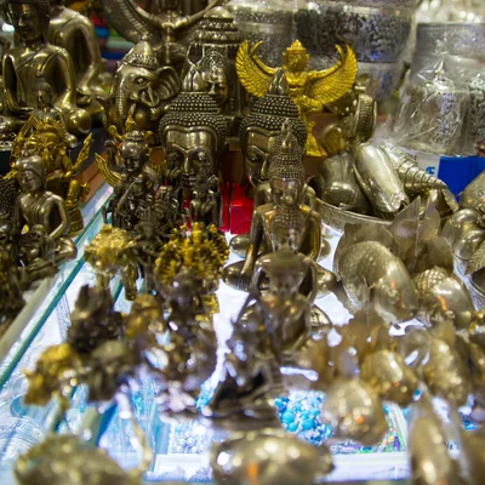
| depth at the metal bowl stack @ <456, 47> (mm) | 729 |
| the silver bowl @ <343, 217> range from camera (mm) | 565 |
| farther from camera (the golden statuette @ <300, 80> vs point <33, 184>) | golden statuette @ <300, 80> |
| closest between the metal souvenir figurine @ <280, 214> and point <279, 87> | metal souvenir figurine @ <280, 214> |
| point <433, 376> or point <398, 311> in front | point <433, 376> |
